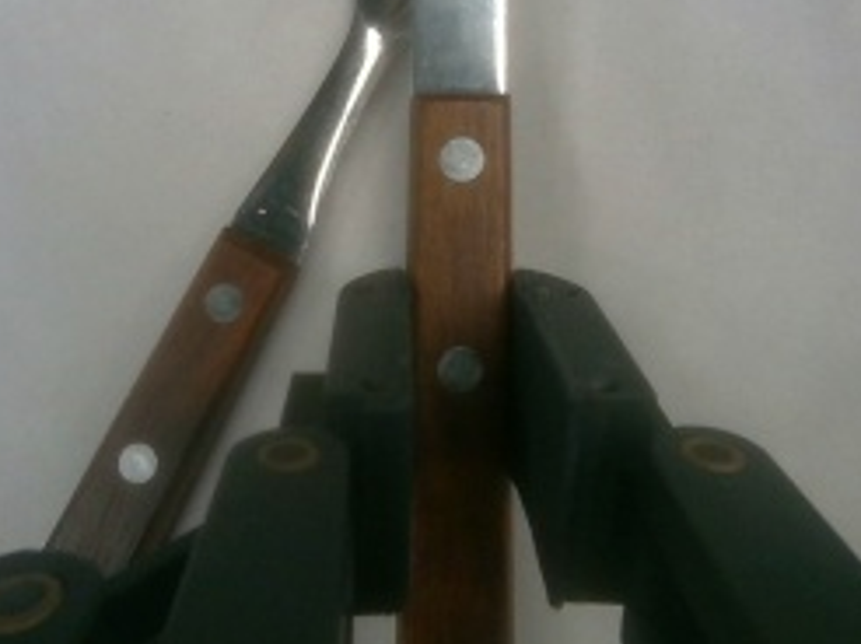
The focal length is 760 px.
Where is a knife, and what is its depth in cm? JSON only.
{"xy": [456, 614], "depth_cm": 8.7}
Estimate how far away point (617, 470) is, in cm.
7.1
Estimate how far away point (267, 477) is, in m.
0.064
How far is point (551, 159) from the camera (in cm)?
12.5
